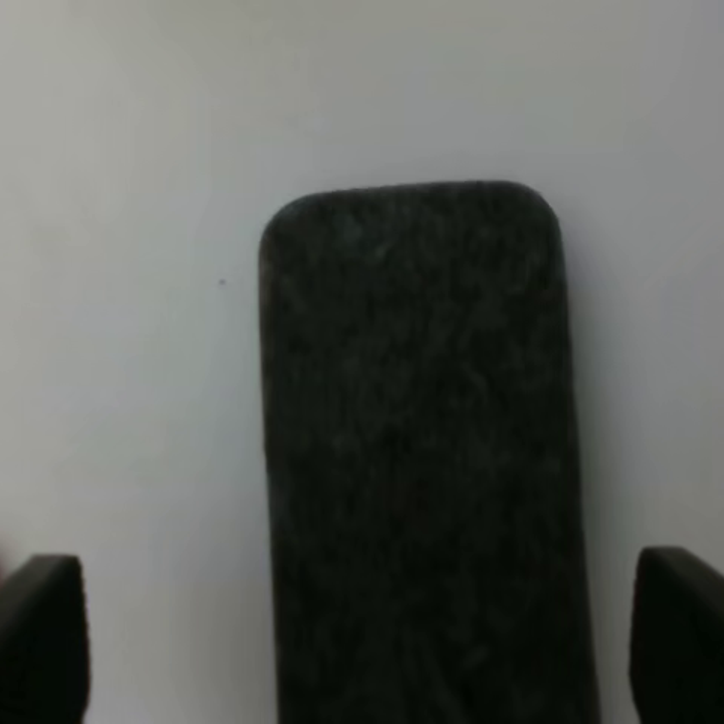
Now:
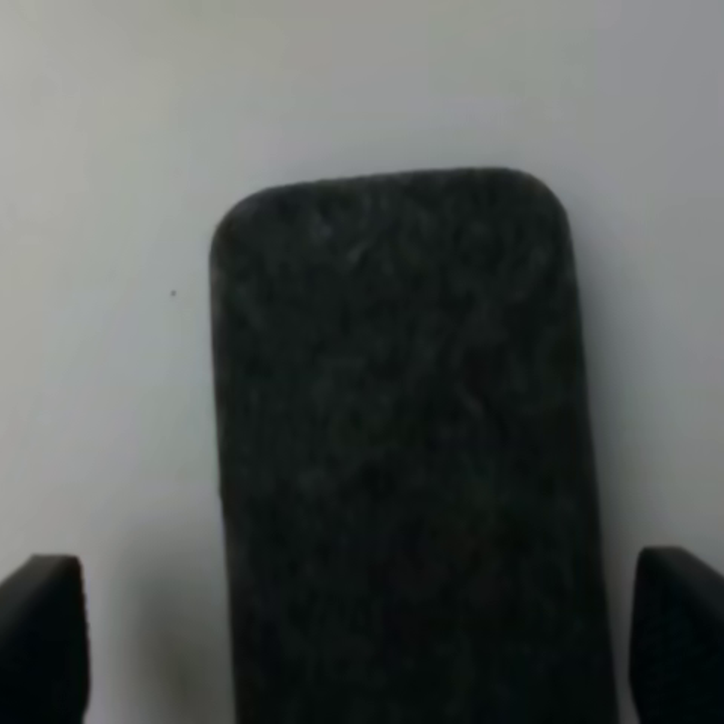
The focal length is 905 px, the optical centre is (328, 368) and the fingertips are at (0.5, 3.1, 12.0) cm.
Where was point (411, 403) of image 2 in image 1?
[425, 378]
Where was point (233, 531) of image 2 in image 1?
[275, 482]
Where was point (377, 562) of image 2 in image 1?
[390, 507]
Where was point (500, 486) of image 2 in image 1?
[498, 448]
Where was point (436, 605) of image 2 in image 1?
[439, 544]
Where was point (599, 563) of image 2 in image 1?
[579, 513]
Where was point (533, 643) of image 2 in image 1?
[520, 580]
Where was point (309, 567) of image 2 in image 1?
[338, 513]
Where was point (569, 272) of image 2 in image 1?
[559, 270]
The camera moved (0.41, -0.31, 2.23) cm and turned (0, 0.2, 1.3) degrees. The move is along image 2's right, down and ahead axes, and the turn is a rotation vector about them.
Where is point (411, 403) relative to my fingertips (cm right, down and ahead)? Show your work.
In image 1: (425, 378)
Lens distortion: small
With the camera's turn undone = (425, 378) rotated by (0, -0.2, -1.3) degrees = (422, 376)
Shift in y = 376 - 403 = -27 px
Pixels from centre = 376 - 368 = 8 px
Depth = (focal length · move down - pixels from centre · move ahead) / shift = (905 · (-0.31) - 8 · 2.23) / (-27) = (-280.55 - 17.84) / (-27) = -298.39 / (-27) = 11.1 cm
Right of the camera = (x - centre x) · depth / focal length = (411 - 328) · 11.1 / 905 = 1.0 cm
Down from the camera = (y - centre y) · depth / focal length = (403 - 368) · 11.1 / 905 = 0.4 cm
Offset = (right, down, depth) - fingertips = (1.0, 0.4, 11.1) - (0.5, 3.1, 12.0) = (0.5, -2.7, -0.9) cm
Between the fingers? no
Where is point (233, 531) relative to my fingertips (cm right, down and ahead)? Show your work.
In image 1: (275, 482)
Lens distortion: small
With the camera's turn undone = (275, 482) rotated by (0, -0.2, -1.3) degrees = (274, 483)
Shift in y = 483 - 531 = -48 px
Pixels from centre = 483 - 368 = 115 px
Depth = (focal length · move down - pixels from centre · move ahead) / shift = (905 · (-0.31) - 115 · 2.23) / (-48) = (-280.55 - 256.45) / (-48) = -537 / (-48) = 11.2 cm
Right of the camera = (x - centre x) · depth / focal length = (233 - 328) · 11.2 / 905 = -1.2 cm
Down from the camera = (y - centre y) · depth / focal length = (531 - 368) · 11.2 / 905 = 2.0 cm
Offset = (right, down, depth) - fingertips = (-1.2, 2.0, 11.2) - (0.5, 3.1, 12.0) = (-1.7, -1.1, -0.8) cm
Between the fingers? maybe
